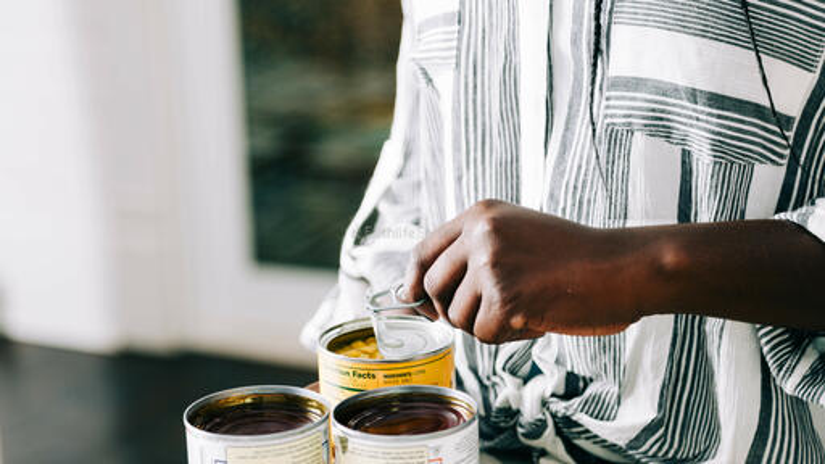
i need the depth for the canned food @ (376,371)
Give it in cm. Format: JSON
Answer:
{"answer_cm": 73.4}
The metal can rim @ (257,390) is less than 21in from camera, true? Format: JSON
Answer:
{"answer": false}
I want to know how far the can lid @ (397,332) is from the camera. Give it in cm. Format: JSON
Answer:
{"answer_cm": 79.2}
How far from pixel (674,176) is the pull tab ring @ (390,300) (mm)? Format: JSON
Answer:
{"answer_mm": 204}
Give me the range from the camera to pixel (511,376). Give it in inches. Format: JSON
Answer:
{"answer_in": 34.5}
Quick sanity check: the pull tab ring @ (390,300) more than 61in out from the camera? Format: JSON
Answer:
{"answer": false}
